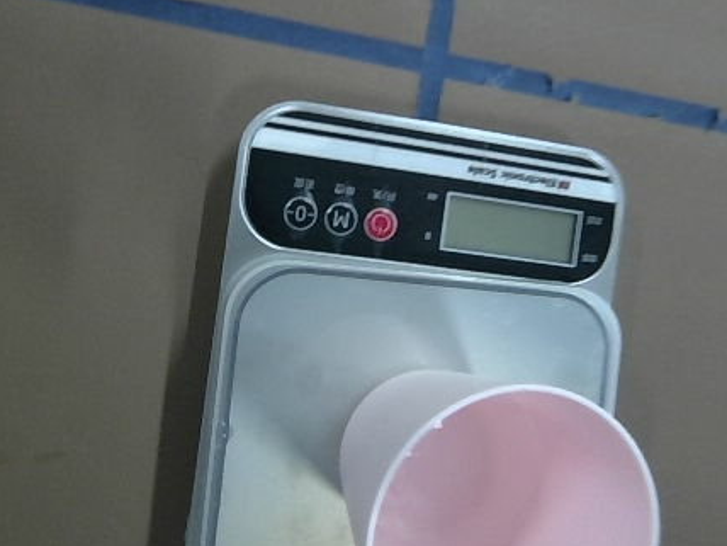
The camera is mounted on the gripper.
**Question:** How far from the spot at (323, 14) is the spot at (668, 517)? Use centimeters. Reply in plain English.
**Answer:** The real-world distance between the spot at (668, 517) and the spot at (323, 14) is approximately 25.1 centimeters.

**Question:** Give me the range from the camera to the spot at (500, 170). Use centimeters. Reply in plain English.
**Answer:** The photo places the spot at (500, 170) at a depth of 29.3 centimeters.

**Question:** Tell me how far into the scene the spot at (323, 14) sits, measured from the camera. Use centimeters. Reply in plain English.
**Answer:** The camera is separated from the spot at (323, 14) by 29.3 centimeters.

